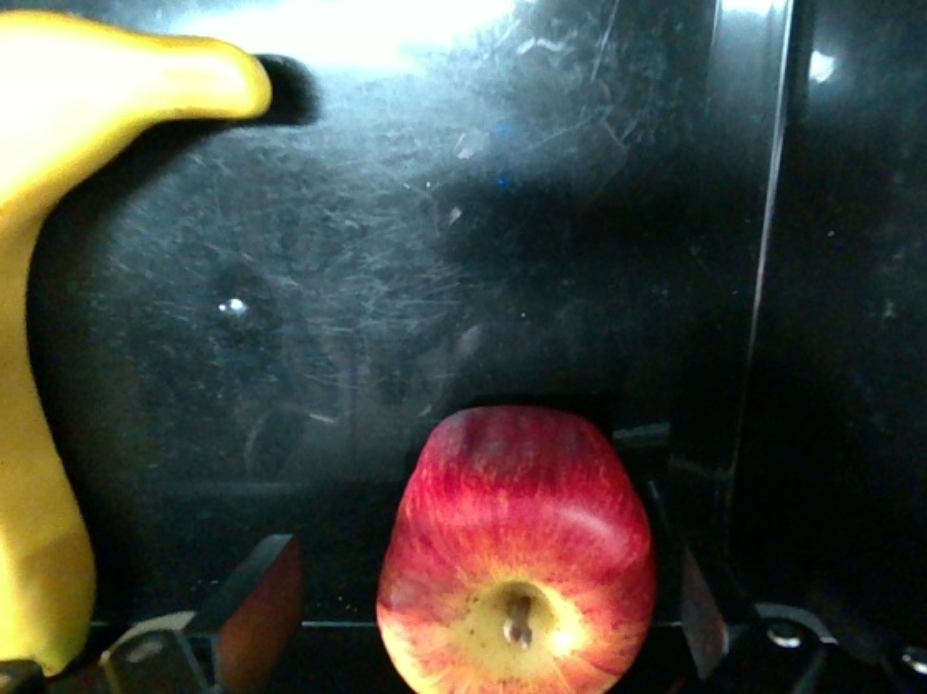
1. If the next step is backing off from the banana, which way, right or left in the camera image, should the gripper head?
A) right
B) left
A
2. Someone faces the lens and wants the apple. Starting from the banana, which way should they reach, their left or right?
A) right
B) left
B
